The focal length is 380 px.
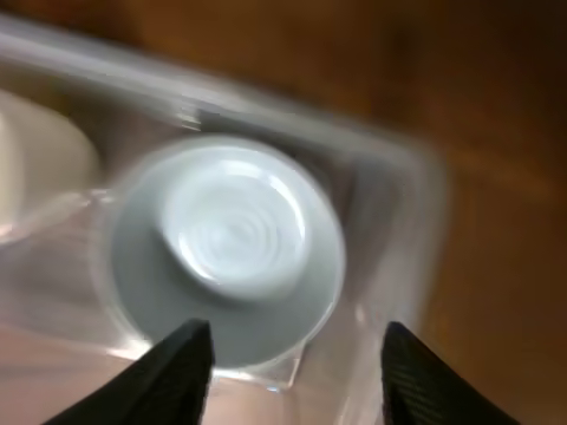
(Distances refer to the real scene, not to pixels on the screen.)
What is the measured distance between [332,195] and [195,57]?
0.12 metres

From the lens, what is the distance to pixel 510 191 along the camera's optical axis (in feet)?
0.84

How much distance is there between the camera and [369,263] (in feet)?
0.87

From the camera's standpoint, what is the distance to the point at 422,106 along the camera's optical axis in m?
0.25

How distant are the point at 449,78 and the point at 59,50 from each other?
250 mm

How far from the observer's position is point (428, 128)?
0.821ft

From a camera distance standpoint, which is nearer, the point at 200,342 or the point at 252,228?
the point at 200,342

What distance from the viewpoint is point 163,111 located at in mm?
249

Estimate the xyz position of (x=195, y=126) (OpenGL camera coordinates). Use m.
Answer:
(-0.057, 0.056, -0.251)

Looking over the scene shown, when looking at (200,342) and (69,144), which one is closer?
(200,342)

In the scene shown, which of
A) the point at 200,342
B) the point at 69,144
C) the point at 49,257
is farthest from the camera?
the point at 49,257

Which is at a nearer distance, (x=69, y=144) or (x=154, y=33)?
(x=69, y=144)

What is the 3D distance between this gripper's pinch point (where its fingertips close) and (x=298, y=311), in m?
0.16

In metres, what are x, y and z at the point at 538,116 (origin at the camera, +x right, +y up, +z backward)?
(0.169, 0.064, -0.248)

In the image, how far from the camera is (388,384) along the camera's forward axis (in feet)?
0.29

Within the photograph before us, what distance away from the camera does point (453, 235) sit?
0.858 ft

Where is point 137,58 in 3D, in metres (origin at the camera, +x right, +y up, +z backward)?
(-0.093, 0.098, -0.244)

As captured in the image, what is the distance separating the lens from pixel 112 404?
5.6 centimetres

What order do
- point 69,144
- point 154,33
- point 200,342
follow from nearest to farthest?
point 200,342
point 69,144
point 154,33

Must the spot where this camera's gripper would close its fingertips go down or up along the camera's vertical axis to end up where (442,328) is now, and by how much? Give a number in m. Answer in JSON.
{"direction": "down", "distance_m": 0.049}

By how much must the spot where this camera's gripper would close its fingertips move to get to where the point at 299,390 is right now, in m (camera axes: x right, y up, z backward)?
(0.010, -0.095, -0.184)

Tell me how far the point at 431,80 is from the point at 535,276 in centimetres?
15.6

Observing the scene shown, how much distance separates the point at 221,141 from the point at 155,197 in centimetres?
5.8

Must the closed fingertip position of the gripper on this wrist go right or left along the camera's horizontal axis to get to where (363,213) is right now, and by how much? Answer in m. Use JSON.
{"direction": "right", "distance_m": 0.052}

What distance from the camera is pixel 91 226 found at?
0.856ft

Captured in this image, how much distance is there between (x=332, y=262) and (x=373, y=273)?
0.04 metres
